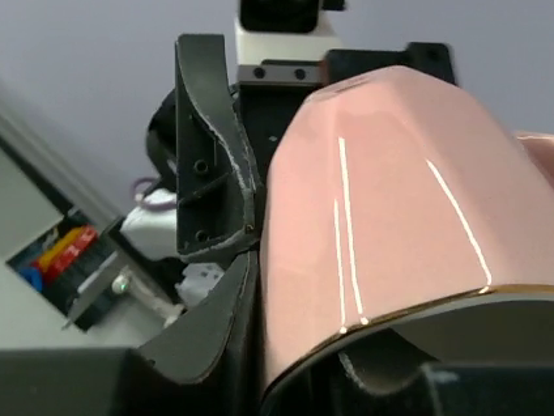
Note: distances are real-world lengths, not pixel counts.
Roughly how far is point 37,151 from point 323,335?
31.86 inches

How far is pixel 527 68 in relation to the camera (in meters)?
0.652

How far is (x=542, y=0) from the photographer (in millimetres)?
619

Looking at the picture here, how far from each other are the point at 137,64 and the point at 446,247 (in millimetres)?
718

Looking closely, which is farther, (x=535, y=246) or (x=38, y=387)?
(x=535, y=246)

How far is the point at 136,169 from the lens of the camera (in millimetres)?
801

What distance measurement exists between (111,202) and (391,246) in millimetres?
790

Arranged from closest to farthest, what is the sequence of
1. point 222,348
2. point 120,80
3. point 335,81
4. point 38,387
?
point 38,387 → point 222,348 → point 335,81 → point 120,80

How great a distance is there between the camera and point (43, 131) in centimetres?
80.3

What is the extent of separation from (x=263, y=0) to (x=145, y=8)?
509 millimetres

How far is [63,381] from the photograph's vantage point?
34mm

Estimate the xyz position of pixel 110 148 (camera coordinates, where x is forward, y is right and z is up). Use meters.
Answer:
(0.794, -0.256, 0.092)

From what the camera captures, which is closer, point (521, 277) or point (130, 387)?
point (130, 387)

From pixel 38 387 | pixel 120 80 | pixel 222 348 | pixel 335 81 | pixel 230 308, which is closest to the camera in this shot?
pixel 38 387

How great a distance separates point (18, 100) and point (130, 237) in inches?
14.98

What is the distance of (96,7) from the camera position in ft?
2.347

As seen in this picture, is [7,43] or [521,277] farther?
[7,43]

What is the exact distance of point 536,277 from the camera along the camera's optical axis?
3.31 inches

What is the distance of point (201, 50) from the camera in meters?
0.225

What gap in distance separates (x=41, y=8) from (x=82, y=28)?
0.218 ft

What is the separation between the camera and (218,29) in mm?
699

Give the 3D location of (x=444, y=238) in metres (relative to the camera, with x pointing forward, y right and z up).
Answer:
(0.092, 0.030, -0.006)

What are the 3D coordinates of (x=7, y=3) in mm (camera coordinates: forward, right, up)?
(735, -389, 295)
